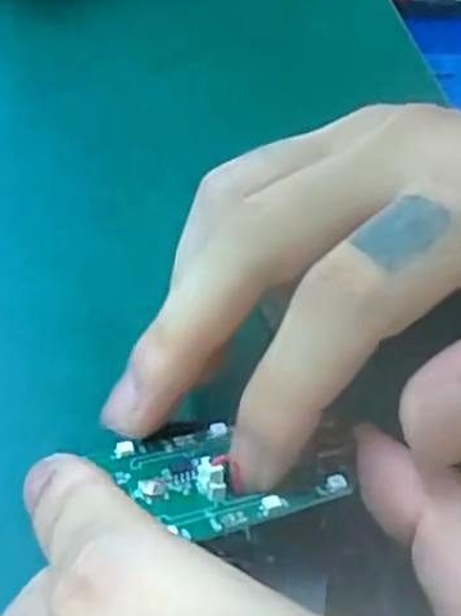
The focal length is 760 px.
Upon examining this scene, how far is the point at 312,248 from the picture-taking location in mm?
164

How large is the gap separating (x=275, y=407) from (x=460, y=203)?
0.055 metres

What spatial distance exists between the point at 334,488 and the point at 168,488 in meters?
0.034

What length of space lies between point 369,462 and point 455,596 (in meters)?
0.033

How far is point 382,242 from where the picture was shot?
150mm

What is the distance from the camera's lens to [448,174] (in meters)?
0.153

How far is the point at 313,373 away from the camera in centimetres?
15.0

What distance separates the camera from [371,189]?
16.2 cm

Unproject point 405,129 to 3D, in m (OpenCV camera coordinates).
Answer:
(0.039, -0.040, 0.167)

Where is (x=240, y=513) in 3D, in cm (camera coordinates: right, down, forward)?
(0.2, 4.0, 15.5)

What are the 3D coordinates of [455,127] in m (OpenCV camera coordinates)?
(0.049, -0.040, 0.164)

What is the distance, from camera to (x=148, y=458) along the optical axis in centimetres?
16.9

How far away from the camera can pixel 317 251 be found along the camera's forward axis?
0.165 meters

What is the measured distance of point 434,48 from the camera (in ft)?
3.104

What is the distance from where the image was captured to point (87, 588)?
0.107 meters
